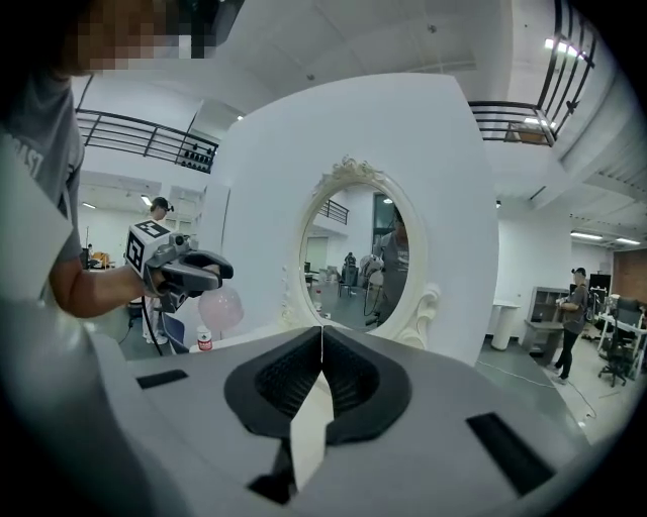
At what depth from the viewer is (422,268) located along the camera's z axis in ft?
1.159

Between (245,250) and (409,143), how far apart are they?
43.42 inches

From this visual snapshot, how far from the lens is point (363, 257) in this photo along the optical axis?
1.692 ft

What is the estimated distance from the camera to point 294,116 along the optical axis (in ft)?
2.635

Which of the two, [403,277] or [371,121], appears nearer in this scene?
[403,277]

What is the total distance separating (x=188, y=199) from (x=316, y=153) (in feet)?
13.523

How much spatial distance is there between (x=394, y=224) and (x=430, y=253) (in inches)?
5.26

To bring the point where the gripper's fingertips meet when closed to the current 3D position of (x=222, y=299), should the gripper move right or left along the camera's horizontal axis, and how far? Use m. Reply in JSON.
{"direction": "left", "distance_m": 0.139}

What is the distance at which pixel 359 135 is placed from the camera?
0.498 metres

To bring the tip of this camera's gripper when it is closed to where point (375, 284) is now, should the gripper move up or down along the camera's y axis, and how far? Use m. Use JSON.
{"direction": "down", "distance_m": 0.042}

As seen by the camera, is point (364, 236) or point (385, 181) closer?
point (385, 181)

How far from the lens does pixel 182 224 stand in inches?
130.04

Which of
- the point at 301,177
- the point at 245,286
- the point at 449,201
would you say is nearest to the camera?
the point at 449,201

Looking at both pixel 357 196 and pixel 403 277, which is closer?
pixel 403 277

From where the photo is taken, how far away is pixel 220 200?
140.0cm

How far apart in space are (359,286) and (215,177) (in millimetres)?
3048

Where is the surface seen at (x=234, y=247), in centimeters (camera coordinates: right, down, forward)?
(-76.5, -6.2, 119.0)

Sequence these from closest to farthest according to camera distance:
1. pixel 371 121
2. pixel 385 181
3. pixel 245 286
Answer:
1. pixel 385 181
2. pixel 371 121
3. pixel 245 286

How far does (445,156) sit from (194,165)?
4.354 m

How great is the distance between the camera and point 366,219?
506mm

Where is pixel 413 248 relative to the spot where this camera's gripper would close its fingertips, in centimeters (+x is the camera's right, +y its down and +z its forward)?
(24.3, -7.0, 26.1)

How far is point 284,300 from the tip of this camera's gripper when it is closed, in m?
0.630

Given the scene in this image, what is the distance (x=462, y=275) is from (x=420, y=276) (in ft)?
0.385

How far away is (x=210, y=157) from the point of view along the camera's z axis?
2797 mm

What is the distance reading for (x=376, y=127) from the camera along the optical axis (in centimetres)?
45.2

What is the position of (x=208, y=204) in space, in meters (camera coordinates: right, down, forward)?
(-1.181, -0.521, 1.308)

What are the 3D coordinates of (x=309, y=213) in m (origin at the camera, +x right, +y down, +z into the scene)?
(-0.059, -0.174, 0.623)
